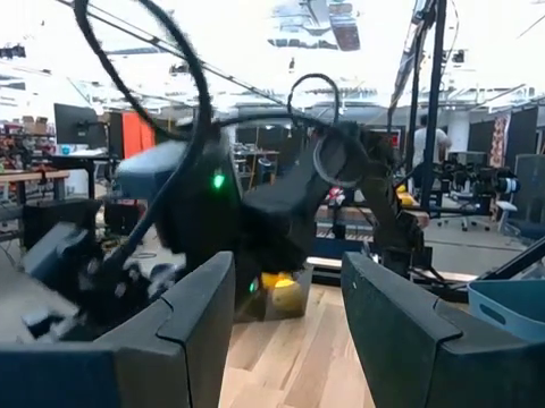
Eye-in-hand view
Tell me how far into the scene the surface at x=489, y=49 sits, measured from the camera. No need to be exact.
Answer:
Approximately 4.8m.
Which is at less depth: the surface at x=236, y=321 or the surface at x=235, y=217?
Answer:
The surface at x=235, y=217.
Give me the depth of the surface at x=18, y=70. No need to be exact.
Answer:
Approximately 4.6m.
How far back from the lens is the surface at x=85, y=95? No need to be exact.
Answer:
Approximately 5.1m.
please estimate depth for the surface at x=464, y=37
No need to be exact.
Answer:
Approximately 4.7m.
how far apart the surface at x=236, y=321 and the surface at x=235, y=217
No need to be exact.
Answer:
Approximately 0.4m.
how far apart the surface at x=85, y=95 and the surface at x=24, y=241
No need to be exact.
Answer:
Approximately 2.6m.
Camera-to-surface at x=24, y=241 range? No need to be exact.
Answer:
Approximately 3.4m.
